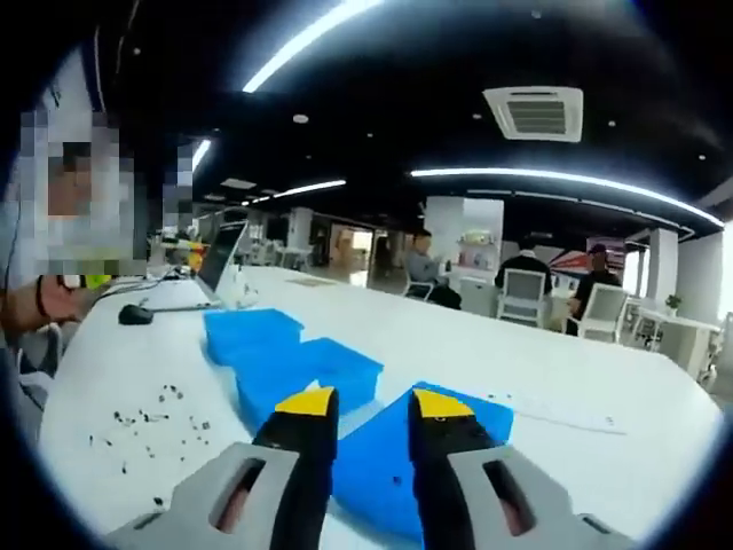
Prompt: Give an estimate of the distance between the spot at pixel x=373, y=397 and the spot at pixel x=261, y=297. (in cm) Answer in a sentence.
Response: The Euclidean distance from the spot at pixel x=373, y=397 to the spot at pixel x=261, y=297 measures 61.9 centimetres.

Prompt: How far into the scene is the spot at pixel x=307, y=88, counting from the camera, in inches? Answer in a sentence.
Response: The spot at pixel x=307, y=88 lies at roughly 78.8 inches from the camera.

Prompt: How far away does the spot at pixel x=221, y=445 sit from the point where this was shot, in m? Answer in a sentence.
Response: The spot at pixel x=221, y=445 lies at roughly 0.160 metres from the camera.

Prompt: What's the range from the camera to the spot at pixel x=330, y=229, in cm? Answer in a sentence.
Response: Looking through the camera, the spot at pixel x=330, y=229 is about 485.0 centimetres away.

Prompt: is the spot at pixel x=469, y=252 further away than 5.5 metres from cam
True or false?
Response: False

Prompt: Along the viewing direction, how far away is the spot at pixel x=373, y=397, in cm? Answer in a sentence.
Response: The distance from the camera to the spot at pixel x=373, y=397 is 29.6 centimetres.

